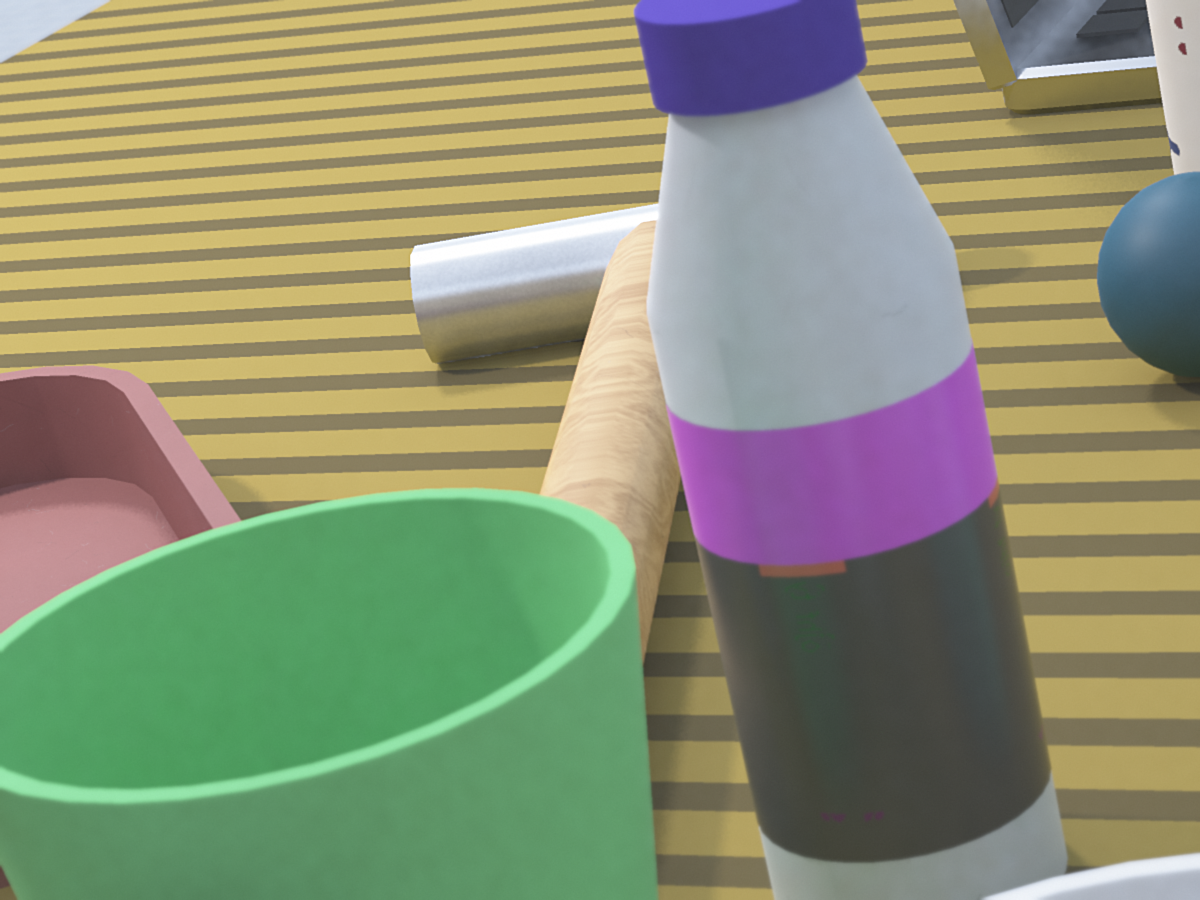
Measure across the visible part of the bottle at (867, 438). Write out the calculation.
True size ≈ 4.3 cm
Endpoints: (682, 475), (985, 416)
Size in pixels = √((985 − 682)² + (475 − 416)²) = 309 px
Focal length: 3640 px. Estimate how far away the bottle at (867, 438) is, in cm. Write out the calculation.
Depth = focal length × true size / size in pixels = 3640 × 4.3 / 309 = 50.7 cm
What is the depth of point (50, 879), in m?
0.42
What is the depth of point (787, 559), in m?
0.50
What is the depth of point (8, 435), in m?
0.79
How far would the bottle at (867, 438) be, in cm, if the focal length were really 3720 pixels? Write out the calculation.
Depth = focal length × true size / size in pixels = 3720 × 4.3 / 309 = 51.8 cm
